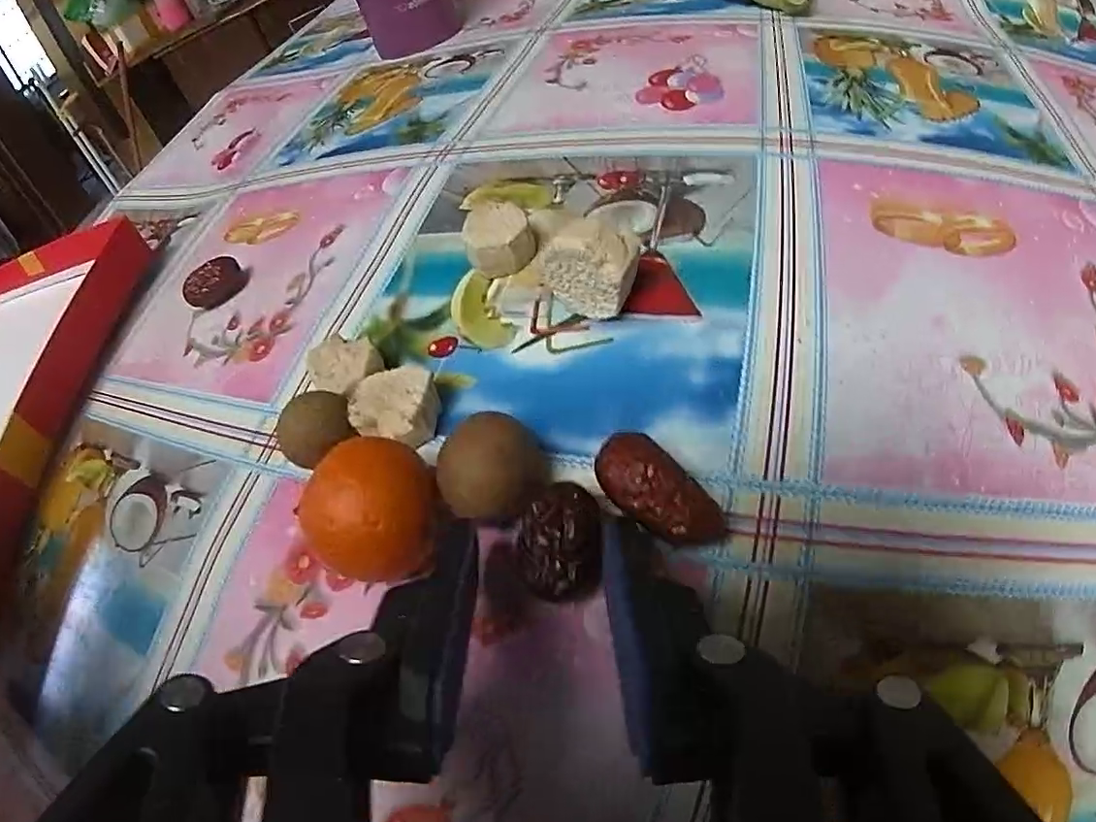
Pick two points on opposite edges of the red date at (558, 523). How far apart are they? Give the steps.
True size ~ 2.6 cm
Endpoints: (558, 481), (558, 603)
Size in pixels = 603 - 481 = 122 px
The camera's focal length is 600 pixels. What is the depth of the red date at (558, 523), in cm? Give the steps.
Distance from the camera = focal length * true size / size in pixels = 600 * 2.6 / 122 = 12.8 cm
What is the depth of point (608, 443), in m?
0.13
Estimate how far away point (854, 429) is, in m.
0.13
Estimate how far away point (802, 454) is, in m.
0.13
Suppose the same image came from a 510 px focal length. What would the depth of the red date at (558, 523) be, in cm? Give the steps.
Distance from the camera = focal length * true size / size in pixels = 510 * 2.6 / 122 = 10.9 cm
